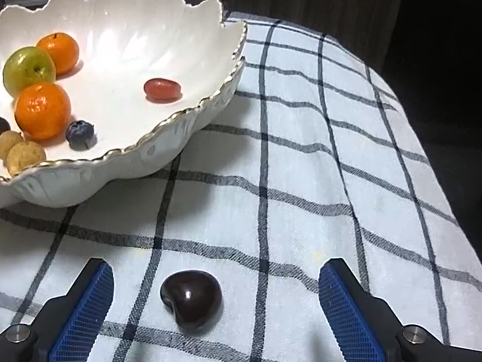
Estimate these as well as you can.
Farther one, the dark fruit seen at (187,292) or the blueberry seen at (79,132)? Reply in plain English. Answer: Between the blueberry seen at (79,132) and the dark fruit seen at (187,292), the one that lies farther from the camera is the blueberry.
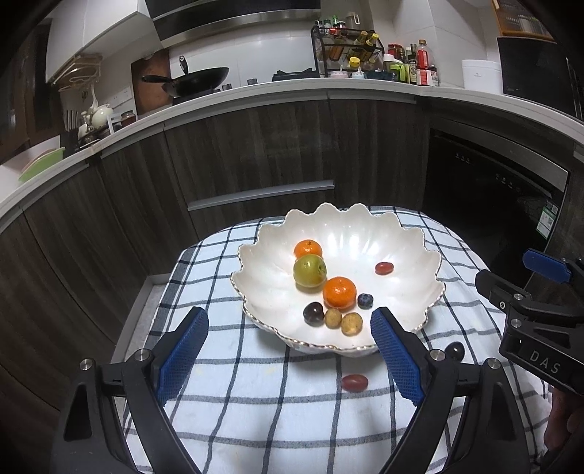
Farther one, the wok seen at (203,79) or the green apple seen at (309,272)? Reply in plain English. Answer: Between the green apple seen at (309,272) and the wok seen at (203,79), the one that lies farther from the camera is the wok.
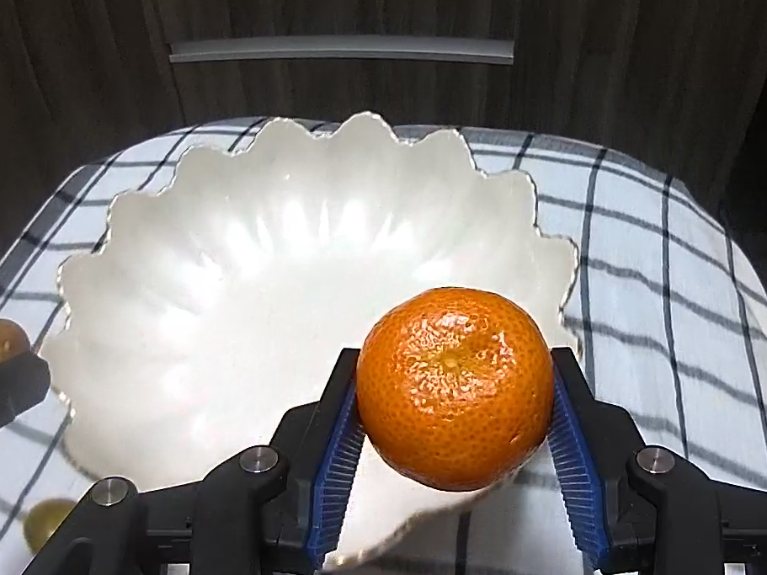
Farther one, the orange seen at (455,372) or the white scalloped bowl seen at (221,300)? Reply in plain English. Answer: Between the white scalloped bowl seen at (221,300) and the orange seen at (455,372), the one that lies farther from the camera is the white scalloped bowl.
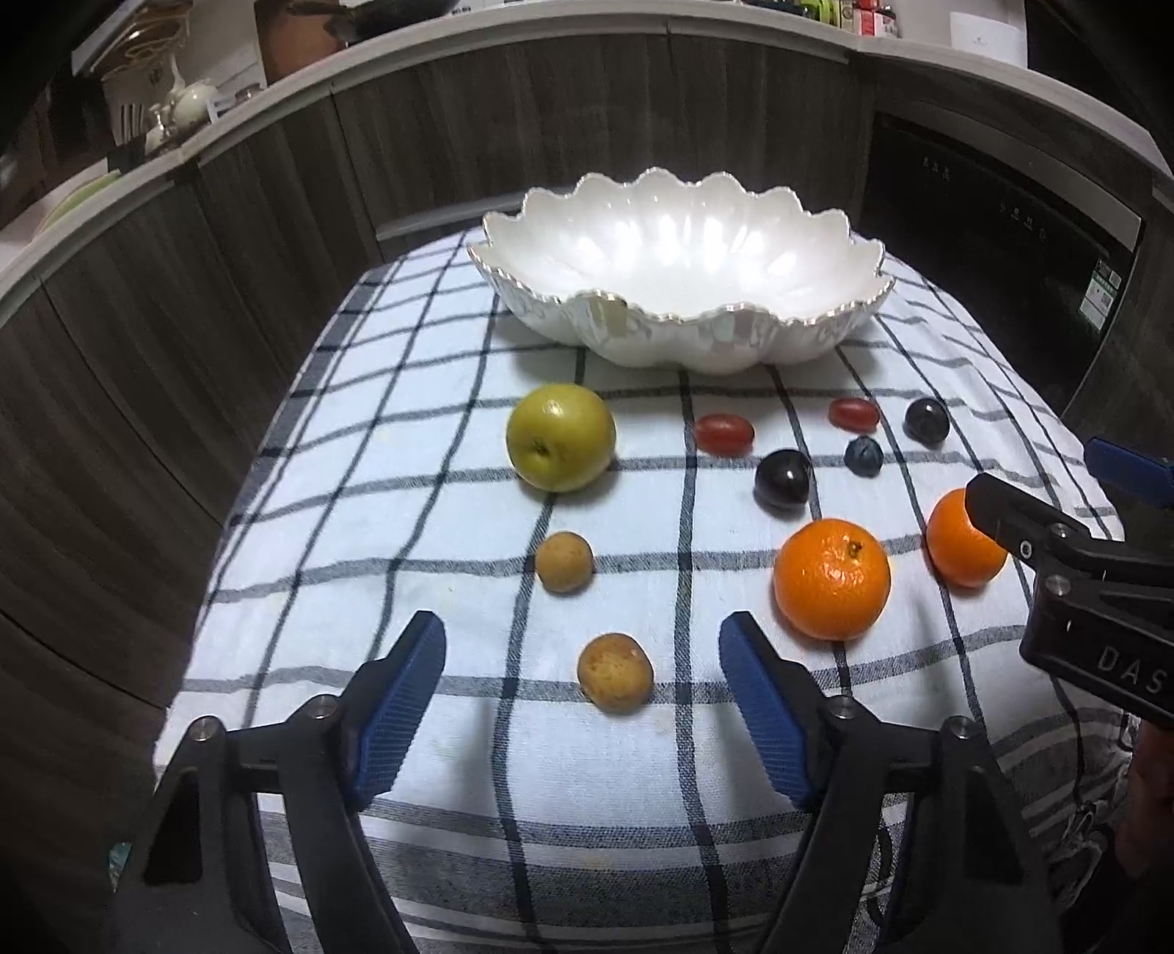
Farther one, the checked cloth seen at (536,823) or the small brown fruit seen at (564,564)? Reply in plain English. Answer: Between the small brown fruit seen at (564,564) and the checked cloth seen at (536,823), the one that lies farther from the camera is the small brown fruit.
